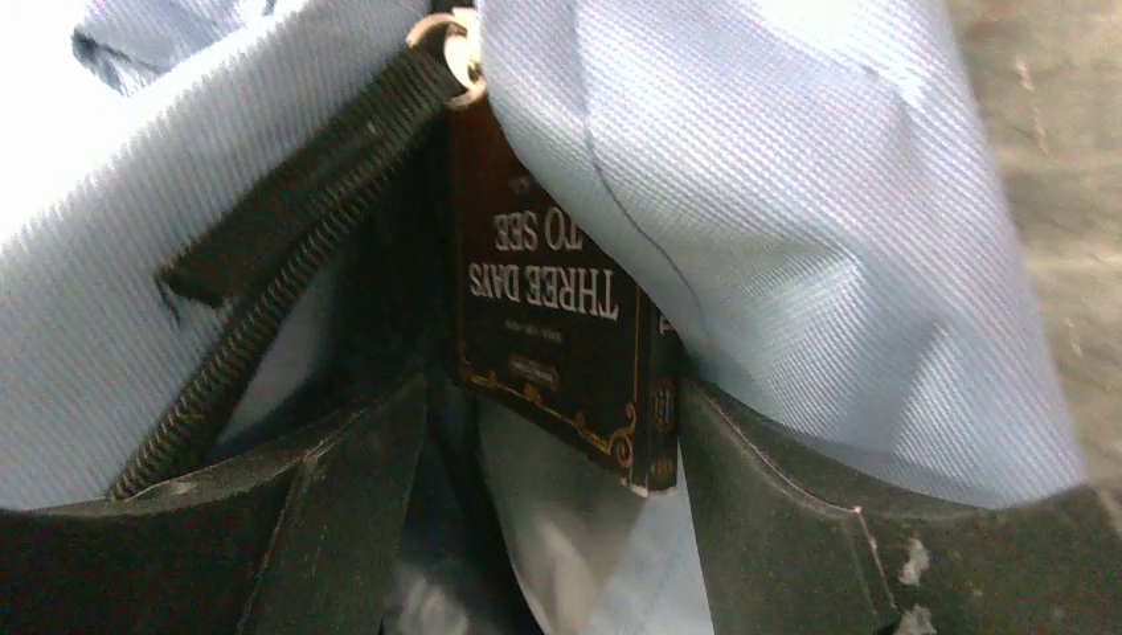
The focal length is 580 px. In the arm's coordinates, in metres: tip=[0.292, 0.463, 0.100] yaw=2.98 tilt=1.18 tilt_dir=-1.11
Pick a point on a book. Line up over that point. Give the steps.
Book: at (556, 318)
Spot straight below the gripper: (549, 387)
Error right in the picture ~ 0.012 m
Error up in the picture ~ 0.018 m
Picture right, in the arm's axes = (cos(yaw), sin(yaw)) = (cos(2.98), sin(2.98)) = (-0.987, 0.161)
Picture up, in the arm's axes = (-sin(yaw), cos(yaw)) = (-0.161, -0.987)
Move = error right * picture right + error up * picture up = 0.012 * (-0.987, 0.161) + 0.018 * (-0.161, -0.987) = (-0.015, -0.016) m
New position = tip + move = (0.292, 0.463) + (-0.015, -0.016) = (0.277, 0.447) m
Distance to move = sqrt((-0.015)**2 + (-0.016)**2) = 0.022 m
Already lined up (within 0.02 m)? 0.022 >= 0.02, so no
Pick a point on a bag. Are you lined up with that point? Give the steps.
Bag: at (820, 265)
Spot straight below the gripper: (549, 387)
Error right in the picture ~ 0.076 m
Error up in the picture ~ 0.028 m
Picture right, in the arm's axes = (cos(yaw), sin(yaw)) = (cos(2.98), sin(2.98)) = (-0.987, 0.161)
Picture up, in the arm's axes = (-sin(yaw), cos(yaw)) = (-0.161, -0.987)
Move = error right * picture right + error up * picture up = 0.076 * (-0.987, 0.161) + 0.028 * (-0.161, -0.987) = (-0.080, -0.015) m
New position = tip + move = (0.292, 0.463) + (-0.080, -0.015) = (0.212, 0.448) m
Distance to move = sqrt((-0.080)**2 + (-0.015)**2) = 0.081 m
Lined up (within 0.02 m)? 0.081 >= 0.02, so no
